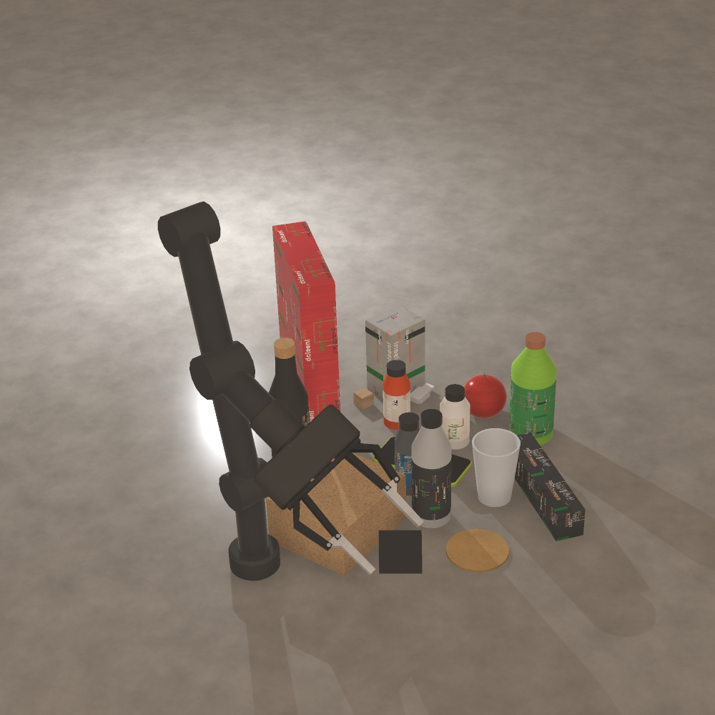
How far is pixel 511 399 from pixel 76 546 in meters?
0.69

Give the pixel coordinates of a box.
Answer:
(548, 490)

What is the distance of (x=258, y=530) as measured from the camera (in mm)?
1962

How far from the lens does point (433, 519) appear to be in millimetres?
2067

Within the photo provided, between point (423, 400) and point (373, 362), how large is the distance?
102 millimetres

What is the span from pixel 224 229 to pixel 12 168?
57.0cm

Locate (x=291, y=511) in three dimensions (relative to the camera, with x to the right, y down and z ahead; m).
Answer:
(-0.092, 0.214, 1.997)

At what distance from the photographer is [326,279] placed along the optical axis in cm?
208.8

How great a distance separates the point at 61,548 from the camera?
206.2 centimetres

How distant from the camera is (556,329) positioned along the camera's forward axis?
2510 millimetres

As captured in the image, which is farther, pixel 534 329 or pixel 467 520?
pixel 534 329

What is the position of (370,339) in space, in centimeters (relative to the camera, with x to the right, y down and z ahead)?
(2.0, -2.9, 231.3)

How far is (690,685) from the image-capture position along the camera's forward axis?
180.9 centimetres

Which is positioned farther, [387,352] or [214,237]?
[387,352]

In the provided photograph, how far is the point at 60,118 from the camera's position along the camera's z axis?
3.33 metres

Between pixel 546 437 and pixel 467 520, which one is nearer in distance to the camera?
pixel 467 520

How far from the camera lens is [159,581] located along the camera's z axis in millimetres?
1997

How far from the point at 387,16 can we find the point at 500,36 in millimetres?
328
